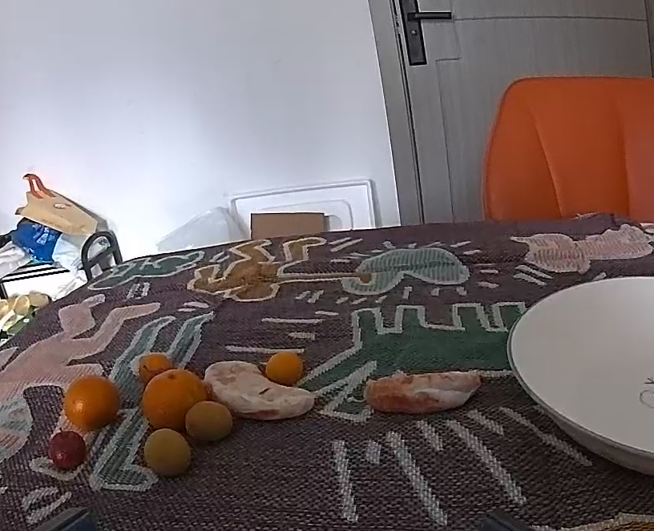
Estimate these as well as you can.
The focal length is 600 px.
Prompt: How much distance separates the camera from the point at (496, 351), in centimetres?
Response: Approximately 40.0 cm

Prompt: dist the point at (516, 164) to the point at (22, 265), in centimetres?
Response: Approximately 176.4 cm

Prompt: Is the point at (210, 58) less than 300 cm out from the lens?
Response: Yep

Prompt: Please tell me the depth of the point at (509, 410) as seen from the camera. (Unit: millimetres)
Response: Approximately 331 mm

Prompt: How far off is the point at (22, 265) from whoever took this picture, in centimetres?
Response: Approximately 195.7 cm

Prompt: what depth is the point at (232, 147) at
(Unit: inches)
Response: Approximately 75.9 in

